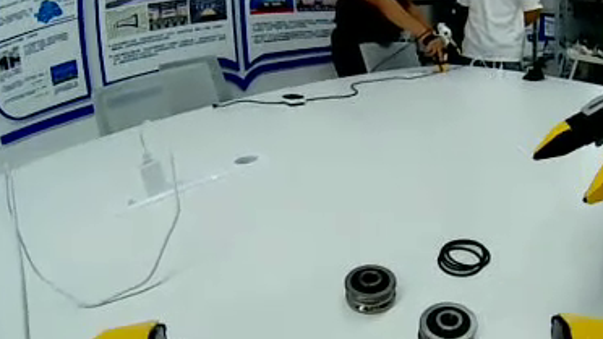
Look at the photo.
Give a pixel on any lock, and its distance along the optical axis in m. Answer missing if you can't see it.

missing

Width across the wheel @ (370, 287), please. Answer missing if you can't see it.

0.039 m

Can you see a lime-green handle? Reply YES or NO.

NO

